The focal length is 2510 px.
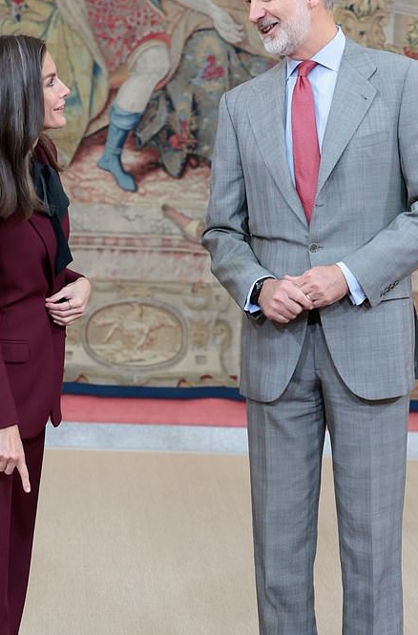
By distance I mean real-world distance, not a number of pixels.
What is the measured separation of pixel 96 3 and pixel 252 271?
8.34 metres

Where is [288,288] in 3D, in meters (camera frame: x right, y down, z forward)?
(0.21, -0.08, 6.64)

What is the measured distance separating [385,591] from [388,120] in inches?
51.8

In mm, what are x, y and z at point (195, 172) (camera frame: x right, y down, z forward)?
(-84, -887, 15323)

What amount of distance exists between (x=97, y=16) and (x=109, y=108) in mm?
555

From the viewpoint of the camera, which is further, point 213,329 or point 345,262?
point 213,329

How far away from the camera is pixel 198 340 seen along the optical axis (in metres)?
15.5

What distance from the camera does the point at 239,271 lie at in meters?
6.97

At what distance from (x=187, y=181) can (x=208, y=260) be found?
19.7 inches

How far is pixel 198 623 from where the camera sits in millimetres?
9567

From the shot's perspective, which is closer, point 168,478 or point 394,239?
point 394,239

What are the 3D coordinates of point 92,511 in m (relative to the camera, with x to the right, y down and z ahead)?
(-0.59, 0.97, 12.56)

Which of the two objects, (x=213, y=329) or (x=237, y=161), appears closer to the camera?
(x=237, y=161)

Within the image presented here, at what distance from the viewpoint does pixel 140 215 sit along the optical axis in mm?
15251

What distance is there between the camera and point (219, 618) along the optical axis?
9.67 m

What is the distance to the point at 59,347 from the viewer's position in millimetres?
6804

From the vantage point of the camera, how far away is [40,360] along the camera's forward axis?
6.60 meters

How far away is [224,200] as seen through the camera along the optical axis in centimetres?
722

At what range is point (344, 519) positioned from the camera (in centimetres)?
704

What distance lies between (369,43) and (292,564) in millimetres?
8387

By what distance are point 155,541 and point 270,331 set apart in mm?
4775
